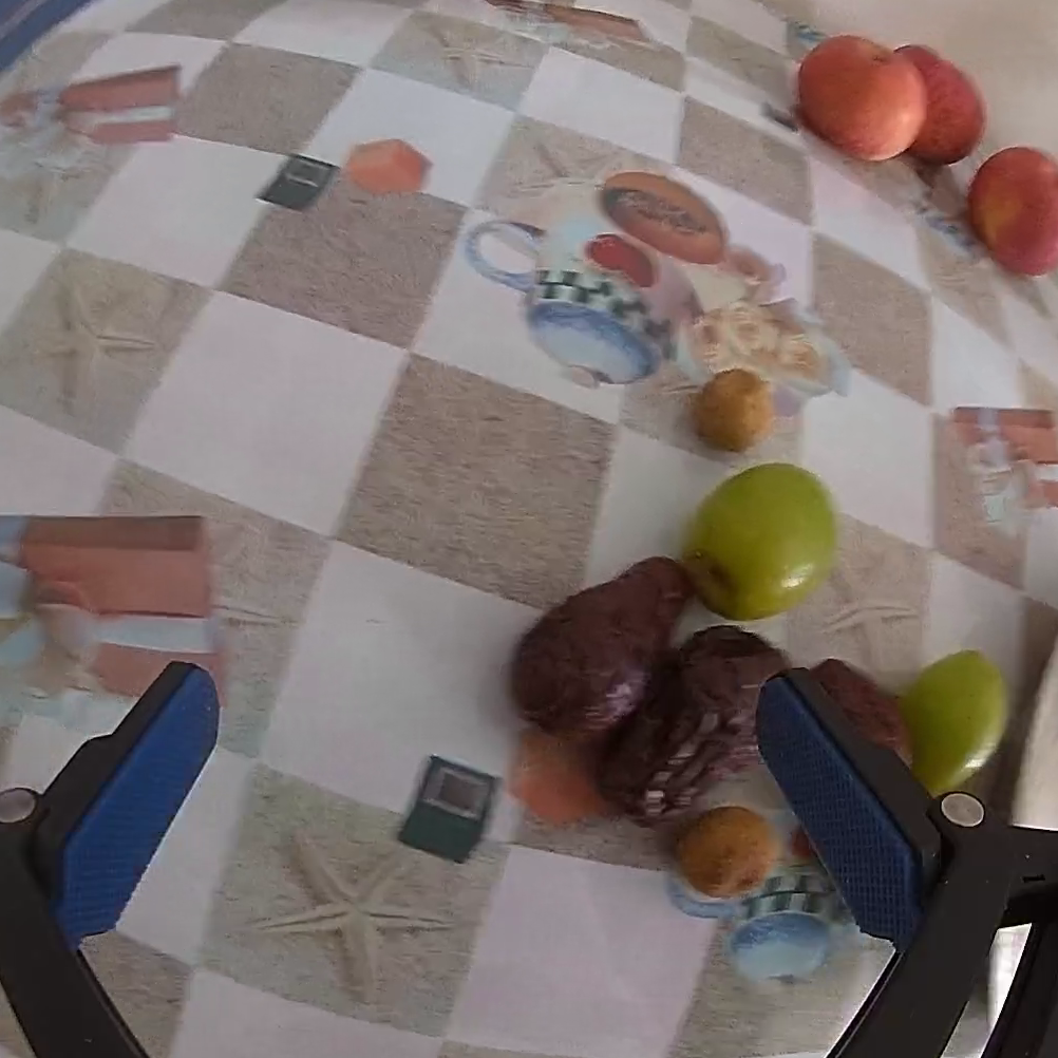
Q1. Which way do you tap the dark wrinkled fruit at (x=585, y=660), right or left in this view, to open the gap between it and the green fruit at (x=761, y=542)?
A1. left

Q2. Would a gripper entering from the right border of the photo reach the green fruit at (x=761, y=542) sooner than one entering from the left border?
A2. yes

